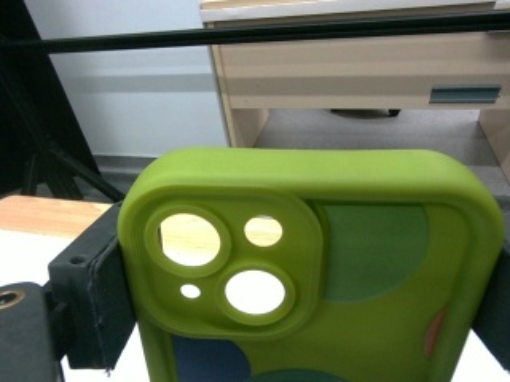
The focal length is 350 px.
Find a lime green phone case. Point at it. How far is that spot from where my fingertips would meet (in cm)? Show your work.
Where the fingertips would meet: pixel (289, 216), depth: about 11.2 cm
Lime green phone case: pixel (338, 301), depth: about 8.1 cm
Ahead = object depth - fingertip depth = 8.1 - 11.2 = -3.1 cm
Right of the fingertips: about 0.9 cm
Down from the fingertips: about 1.8 cm
Distance = sqrt(ahead^2 + right^2 + down^2) = sqrt((-3.1)^2 + 0.9^2 + 1.8^2) = 3.7 cm
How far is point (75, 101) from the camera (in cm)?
162.5
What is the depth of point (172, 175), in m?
0.07
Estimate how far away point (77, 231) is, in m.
0.50
